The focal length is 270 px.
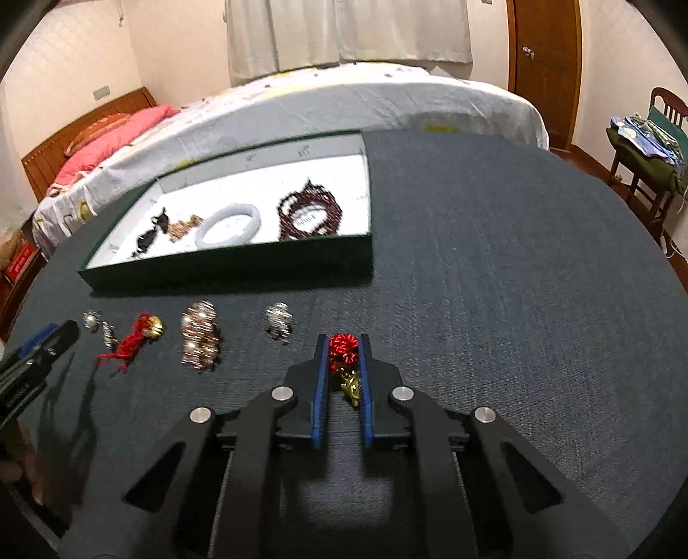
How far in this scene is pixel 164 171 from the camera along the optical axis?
0.518 metres

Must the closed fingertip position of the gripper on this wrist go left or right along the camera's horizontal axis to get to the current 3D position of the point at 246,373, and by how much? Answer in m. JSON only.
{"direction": "left", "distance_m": 0.057}

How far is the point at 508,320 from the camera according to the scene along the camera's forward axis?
138 millimetres

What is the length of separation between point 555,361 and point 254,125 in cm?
59.5

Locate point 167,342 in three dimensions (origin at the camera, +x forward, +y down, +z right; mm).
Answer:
(157, 47, -127)

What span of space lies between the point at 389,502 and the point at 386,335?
0.090 m

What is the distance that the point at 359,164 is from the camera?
0.286 m

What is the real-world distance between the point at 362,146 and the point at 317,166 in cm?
5.9

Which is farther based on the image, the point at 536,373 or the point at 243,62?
the point at 243,62

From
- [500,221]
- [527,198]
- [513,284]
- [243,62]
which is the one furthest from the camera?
[243,62]

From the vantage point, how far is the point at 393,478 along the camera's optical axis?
3.62 inches

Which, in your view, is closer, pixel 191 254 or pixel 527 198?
pixel 191 254

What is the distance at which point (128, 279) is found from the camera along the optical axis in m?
0.189

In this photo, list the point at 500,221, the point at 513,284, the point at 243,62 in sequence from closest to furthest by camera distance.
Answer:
1. the point at 513,284
2. the point at 500,221
3. the point at 243,62

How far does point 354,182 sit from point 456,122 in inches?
13.76

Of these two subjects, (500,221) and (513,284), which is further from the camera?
(500,221)

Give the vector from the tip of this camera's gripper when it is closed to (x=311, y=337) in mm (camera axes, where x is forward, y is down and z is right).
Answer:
(20, -2, -20)

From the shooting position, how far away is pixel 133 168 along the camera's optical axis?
51.5cm

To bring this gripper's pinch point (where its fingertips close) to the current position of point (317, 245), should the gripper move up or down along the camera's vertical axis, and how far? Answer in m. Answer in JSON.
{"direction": "up", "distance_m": 0.055}

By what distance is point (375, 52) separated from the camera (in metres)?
1.238

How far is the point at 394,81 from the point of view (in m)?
0.403

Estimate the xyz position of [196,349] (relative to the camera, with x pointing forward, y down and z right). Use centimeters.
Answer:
(14.0, 4.4, -9.0)

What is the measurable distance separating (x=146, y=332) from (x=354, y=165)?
269mm

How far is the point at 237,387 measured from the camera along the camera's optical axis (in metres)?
0.132

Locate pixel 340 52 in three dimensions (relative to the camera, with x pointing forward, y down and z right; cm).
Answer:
(127.0, -147.4, -2.0)

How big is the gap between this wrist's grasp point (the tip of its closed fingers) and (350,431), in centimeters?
4.1

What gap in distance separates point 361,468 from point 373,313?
8.9 cm
